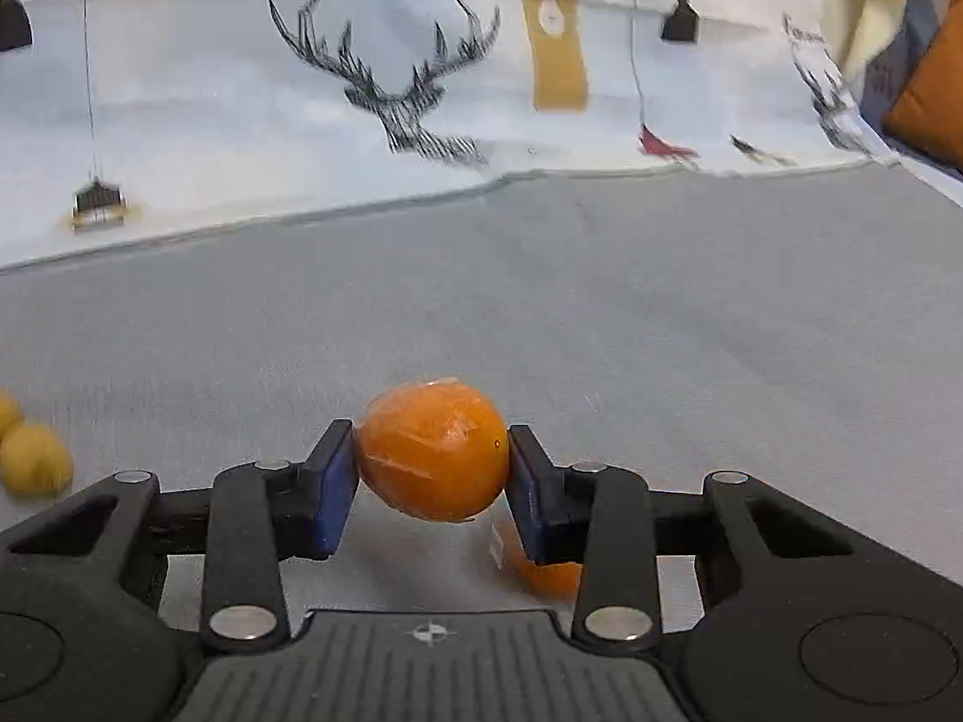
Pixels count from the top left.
Operator: In this picture, how far from the camera is the grey sheet at x=839, y=338? No need to be exact.
Robot: 29 centimeters
Operator: Is the orange at x=432, y=442's width under 7 centimeters?
Robot: Yes
